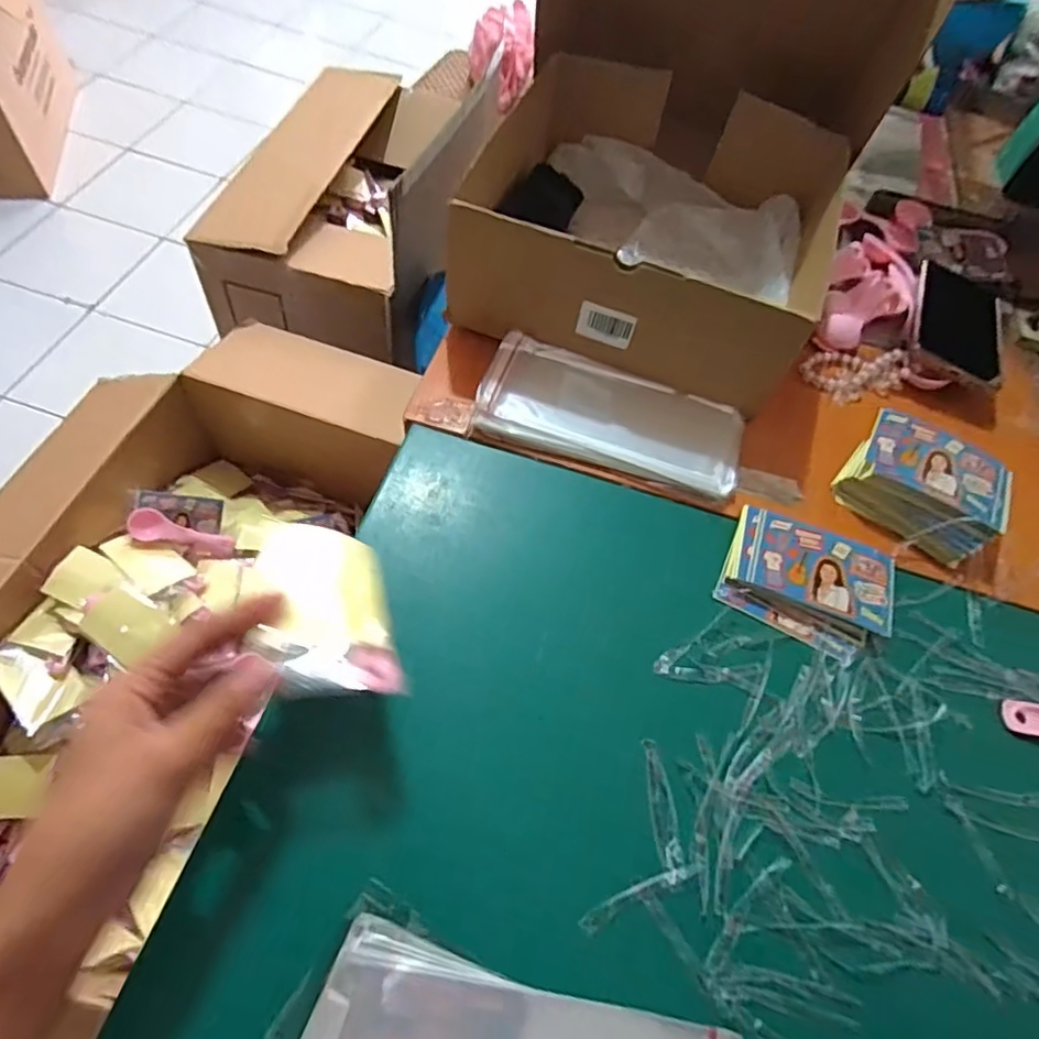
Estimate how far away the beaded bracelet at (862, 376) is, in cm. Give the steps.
Edge pixels: (800, 374), (911, 370)
True size ≈ 9.3 cm
Size in the image = sqrt((911 - 800)^2 + (374 - 370)^2) = 111 px
Focal length ≈ 630 px
Depth = focal length * true size / size in the image = 630 * 9.3 / 111 = 52.8 cm
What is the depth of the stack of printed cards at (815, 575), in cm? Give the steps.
Edge pixels: (723, 561), (892, 623)
True size ≈ 11.8 cm
Size in the image = sqrt((892 - 723)^2 + (623 - 561)^2) = 180 px
Depth = focal length * true size / size in the image = 630 * 11.8 / 180 = 41.3 cm
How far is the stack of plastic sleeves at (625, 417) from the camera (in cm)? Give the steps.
Edge pixels: (480, 381), (738, 470)
True size ≈ 20.3 cm
Size in the image = sqrt((738 - 480)^2 + (470 - 381)^2) = 273 px
Depth = focal length * true size / size in the image = 630 * 20.3 / 273 = 46.8 cm
